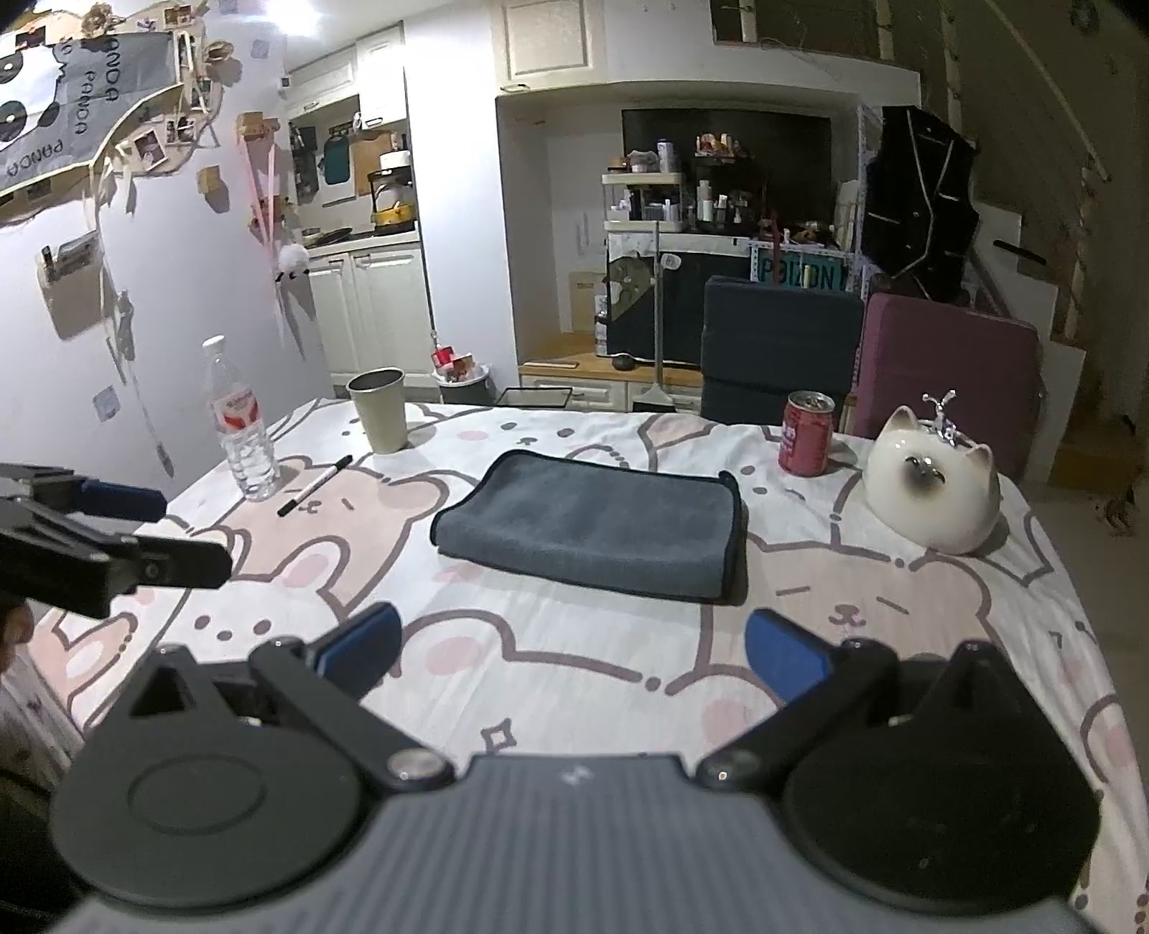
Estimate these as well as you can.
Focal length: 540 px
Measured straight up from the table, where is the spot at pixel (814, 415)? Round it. 8 cm.
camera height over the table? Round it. 34 cm.
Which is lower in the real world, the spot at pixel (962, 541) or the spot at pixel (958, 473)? The spot at pixel (962, 541).
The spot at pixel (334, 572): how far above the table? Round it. 0 cm.
